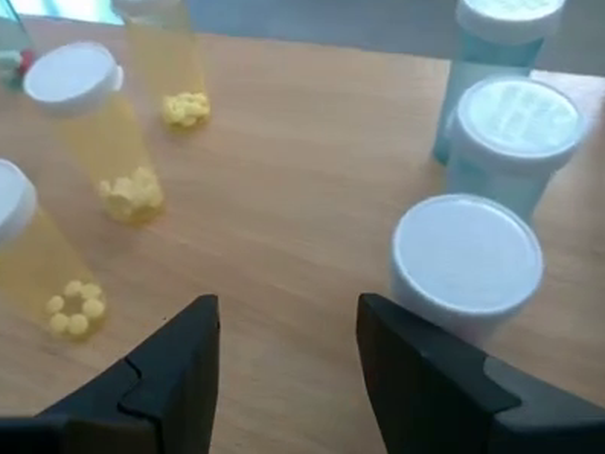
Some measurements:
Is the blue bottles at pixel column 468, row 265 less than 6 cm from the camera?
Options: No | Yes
No
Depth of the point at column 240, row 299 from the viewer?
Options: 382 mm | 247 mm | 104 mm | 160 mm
160 mm
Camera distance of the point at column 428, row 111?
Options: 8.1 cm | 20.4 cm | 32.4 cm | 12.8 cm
20.4 cm
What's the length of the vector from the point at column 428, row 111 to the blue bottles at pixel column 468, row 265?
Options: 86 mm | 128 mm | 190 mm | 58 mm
128 mm
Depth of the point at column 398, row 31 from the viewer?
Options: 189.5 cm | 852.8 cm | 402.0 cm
189.5 cm
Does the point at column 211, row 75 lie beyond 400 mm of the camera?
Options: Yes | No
No
